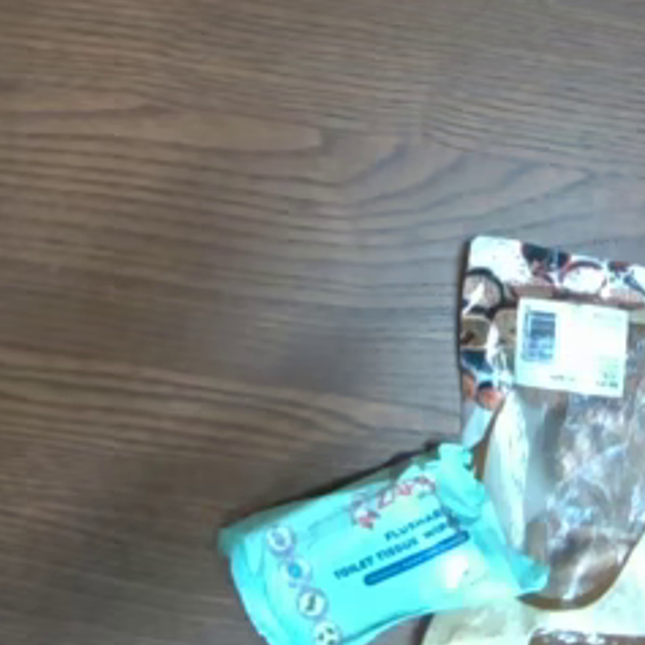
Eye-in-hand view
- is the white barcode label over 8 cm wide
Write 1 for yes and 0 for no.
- 0
